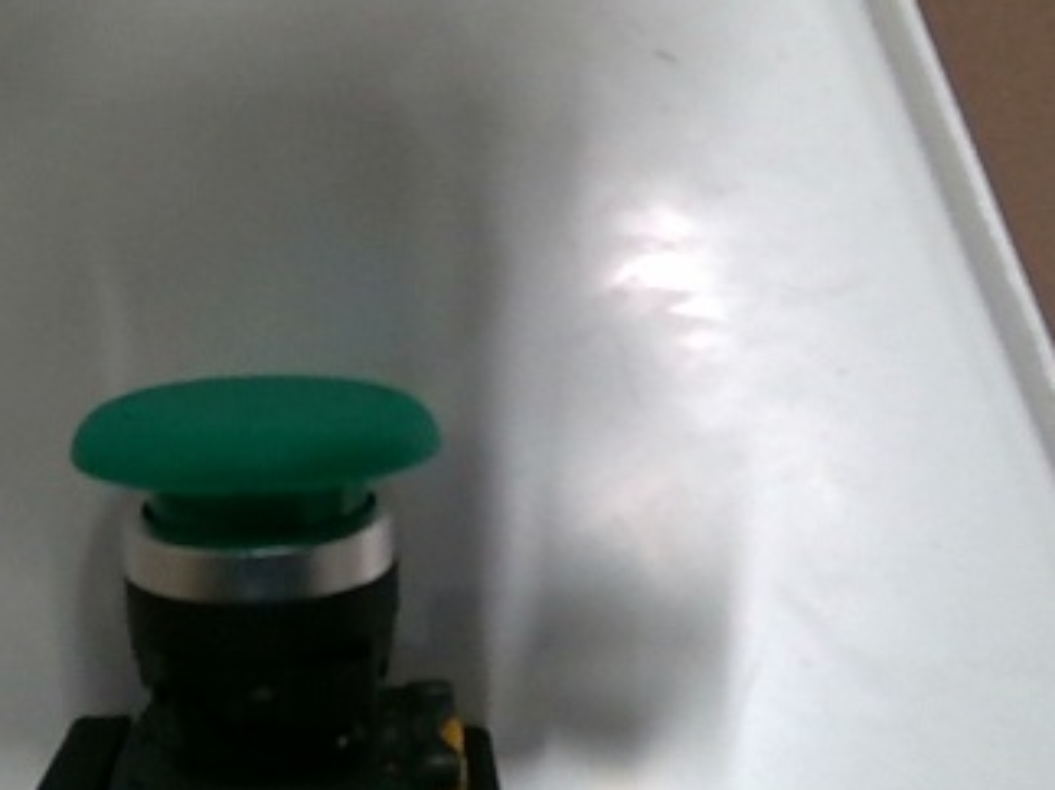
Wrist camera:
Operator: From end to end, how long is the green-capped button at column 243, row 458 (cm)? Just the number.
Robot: 3.8
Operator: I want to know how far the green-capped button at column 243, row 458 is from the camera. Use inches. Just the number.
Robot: 5.5
